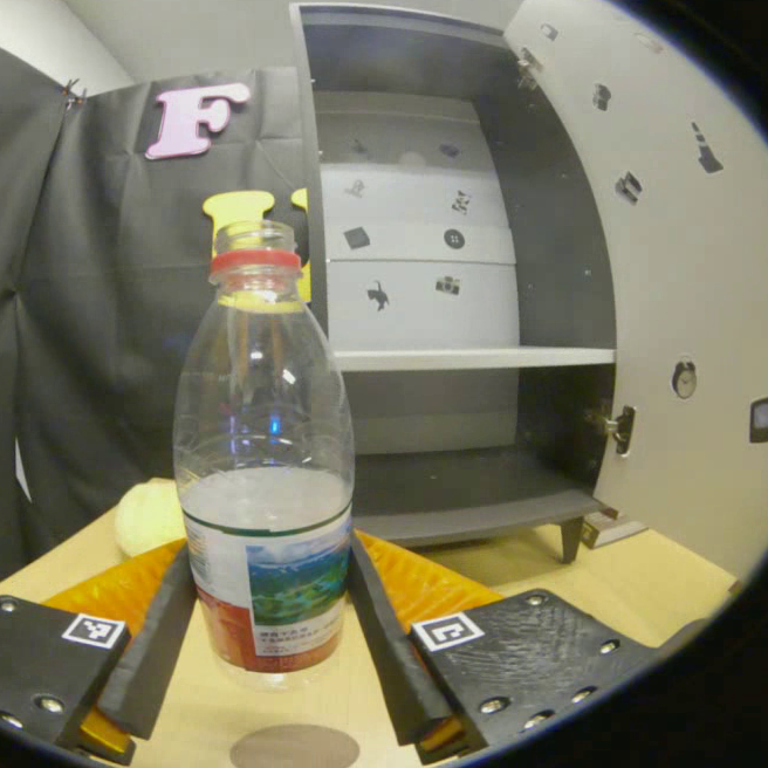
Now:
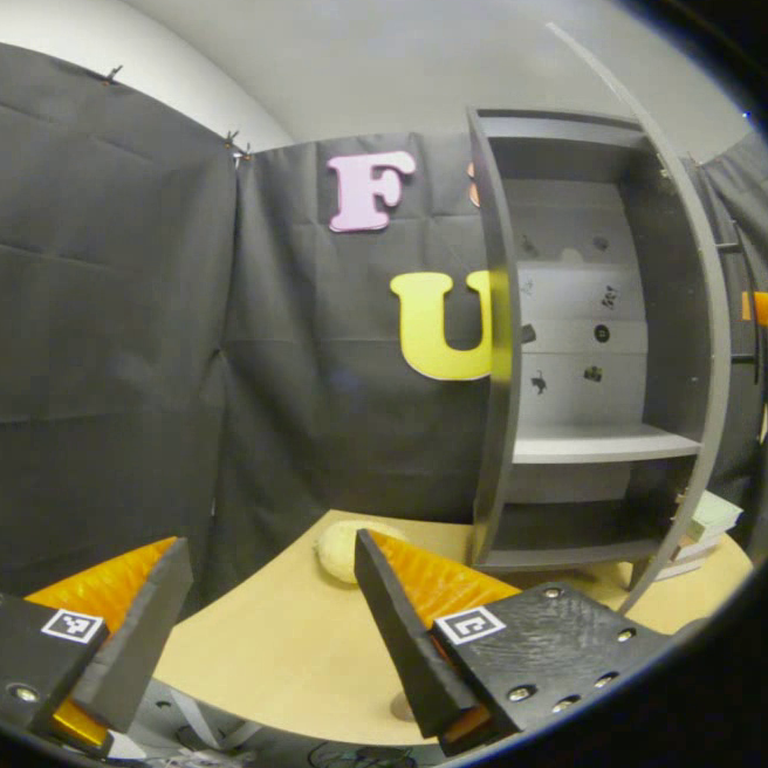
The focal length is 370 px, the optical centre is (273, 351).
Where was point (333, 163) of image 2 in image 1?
[162, 97]
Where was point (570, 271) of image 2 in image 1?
[412, 174]
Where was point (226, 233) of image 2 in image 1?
[38, 170]
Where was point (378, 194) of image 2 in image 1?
[203, 122]
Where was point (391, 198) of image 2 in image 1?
[217, 124]
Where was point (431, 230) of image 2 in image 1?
[257, 152]
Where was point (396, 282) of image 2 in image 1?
[209, 203]
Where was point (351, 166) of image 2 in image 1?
[181, 99]
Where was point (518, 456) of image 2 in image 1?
[339, 358]
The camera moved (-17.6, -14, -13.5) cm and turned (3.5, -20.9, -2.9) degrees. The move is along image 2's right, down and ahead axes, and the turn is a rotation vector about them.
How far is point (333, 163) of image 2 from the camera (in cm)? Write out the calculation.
Match in image 1: (162, 97)
Lens distortion: too large to triangulate
Depth by eye ≈ 114.4 cm
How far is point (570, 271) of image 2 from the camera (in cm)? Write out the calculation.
Match in image 1: (412, 174)
Lens distortion: too large to triangulate
Depth by eye ≈ 63.1 cm
